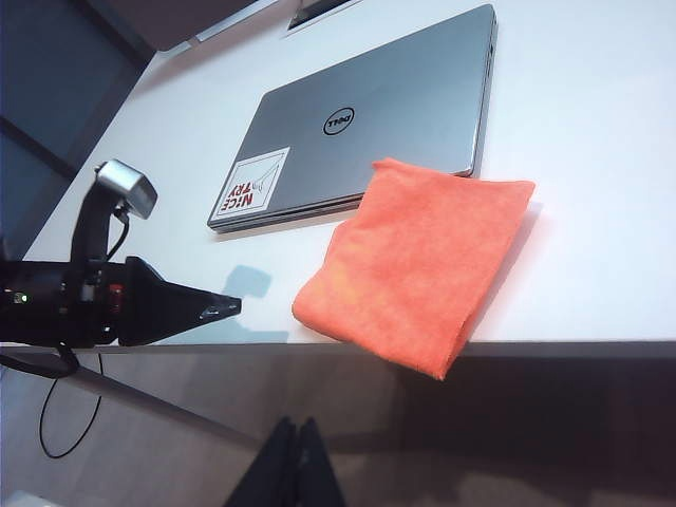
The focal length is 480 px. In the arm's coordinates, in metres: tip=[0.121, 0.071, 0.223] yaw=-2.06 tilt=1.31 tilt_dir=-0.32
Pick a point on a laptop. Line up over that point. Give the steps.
Laptop: pixel (407, 100)
Spot straight below the gripper: below the picture
Error right in the picture ≈ -0.034 m
Error up in the picture ≈ 0.398 m
Picture right, in the arm's axes = (cos(yaw), sin(yaw)) = (cos(-2.06), sin(-2.06)) = (-0.470, -0.883)
Picture up, in the arm's axes = (-sin(yaw), cos(yaw)) = (0.883, -0.470)
Move = error right × picture right + error up × picture up = -0.034 × (-0.470, -0.883) + 0.398 × (0.883, -0.470) = (0.367, -0.157) m
Target = tip + move = (0.121, 0.071) + (0.367, -0.157) = (0.488, -0.086) m
Length of the move = √(0.367² + (-0.157)²) = 0.399 m
Lined up to begin with (within 0.02 m)? 0.399 ≥ 0.02, so no
